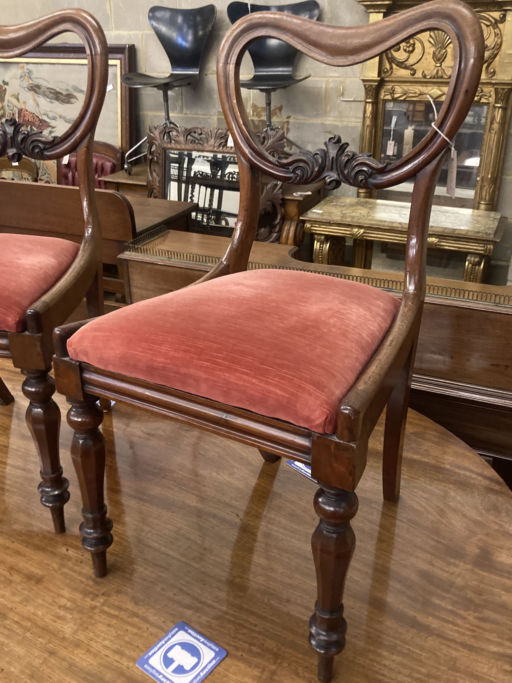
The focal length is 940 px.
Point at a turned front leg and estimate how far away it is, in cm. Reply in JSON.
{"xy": [91, 479], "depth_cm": 156.6}
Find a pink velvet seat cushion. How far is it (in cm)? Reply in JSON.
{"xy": [248, 341], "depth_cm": 140.3}
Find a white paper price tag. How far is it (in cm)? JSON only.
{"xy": [452, 173], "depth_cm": 167.3}
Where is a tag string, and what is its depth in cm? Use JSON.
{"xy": [435, 126], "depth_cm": 155.3}
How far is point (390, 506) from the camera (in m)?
1.817
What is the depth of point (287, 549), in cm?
171.9
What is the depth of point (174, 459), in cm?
197.8
